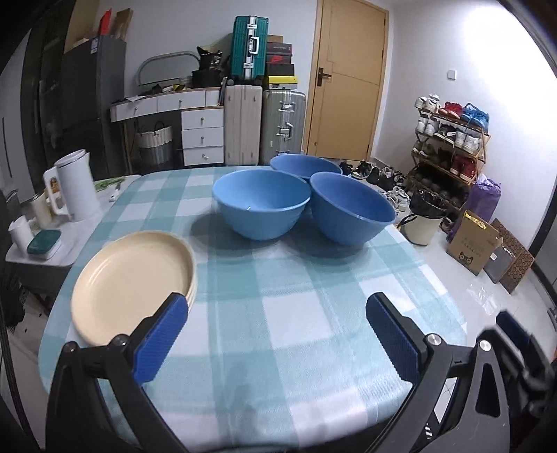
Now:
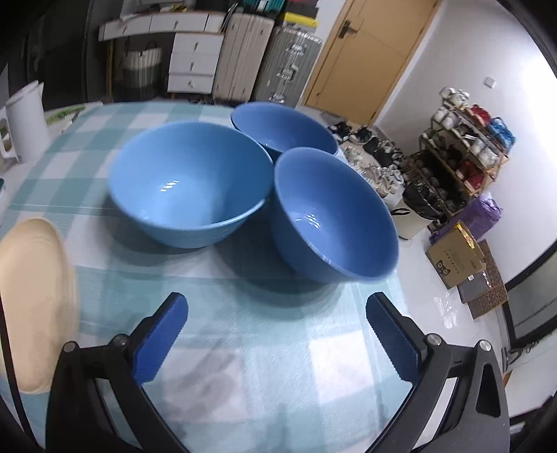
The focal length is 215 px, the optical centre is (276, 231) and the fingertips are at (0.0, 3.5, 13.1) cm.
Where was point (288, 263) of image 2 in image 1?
[332, 239]
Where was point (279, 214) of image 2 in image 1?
[321, 204]
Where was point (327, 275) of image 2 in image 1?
[360, 233]
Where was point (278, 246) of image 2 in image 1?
[323, 227]
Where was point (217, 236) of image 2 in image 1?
[287, 222]
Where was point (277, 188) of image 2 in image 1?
[316, 189]
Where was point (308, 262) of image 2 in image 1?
[346, 229]
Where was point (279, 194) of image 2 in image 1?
[318, 192]
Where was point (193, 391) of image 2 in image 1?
[291, 321]
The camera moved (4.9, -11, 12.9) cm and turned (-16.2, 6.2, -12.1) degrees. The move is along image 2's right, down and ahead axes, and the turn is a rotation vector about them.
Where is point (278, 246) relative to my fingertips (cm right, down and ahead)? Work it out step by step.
In image 1: (323, 227)
Lens distortion: small
Corrected for the turn = (323, 227) rotated by (16.2, -6.2, 12.1) degrees = (307, 173)
Disparity in y = 173 − 246 = -73 px
Pixels from centre = 173 − 231 = -58 px
Depth = (focal length × move down − pixels from centre × move ahead) ÷ disparity = (215 × (-11) − (-58) × 12.9) ÷ (-73) = (-2365 − (-748.2)) ÷ (-73) = -1616.8 ÷ (-73) = 22.1 cm
Right of the camera = (x − centre x) × depth ÷ focal length = (278 − 276) × 22.1 ÷ 215 = 0.2 cm
Down from the camera = (y − centre y) × depth ÷ focal length = (246 − 231) × 22.1 ÷ 215 = 1.5 cm
Offset = (right, down, depth) − fingertips = (0.2, 1.5, 22.1) − (0.0, 3.5, 13.1) = (0.2, -2.0, 9.0) cm
Is that point where the fingertips would close? no
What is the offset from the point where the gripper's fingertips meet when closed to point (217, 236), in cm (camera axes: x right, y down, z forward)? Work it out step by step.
In image 1: (287, 222)
Lens distortion: small
Corrected for the turn = (287, 222) rotated by (16.2, -6.2, 12.1) degrees = (272, 159)
Disparity in y = 159 − 236 = -77 px
Pixels from centre = 159 − 231 = -72 px
Depth = (focal length × move down − pixels from centre × move ahead) ÷ disparity = (215 × (-11) − (-72) × 12.9) ÷ (-77) = (-2365 − (-928.8)) ÷ (-77) = -1436.2 ÷ (-77) = 18.7 cm
Right of the camera = (x − centre x) × depth ÷ focal length = (217 − 276) × 18.7 ÷ 215 = -5.1 cm
Down from the camera = (y − centre y) × depth ÷ focal length = (236 − 231) × 18.7 ÷ 215 = 0.4 cm
Offset = (right, down, depth) − fingertips = (-5.1, 0.4, 18.7) − (0.0, 3.5, 13.1) = (-5.1, -3.1, 5.6) cm
Is that point where the fingertips would close? no
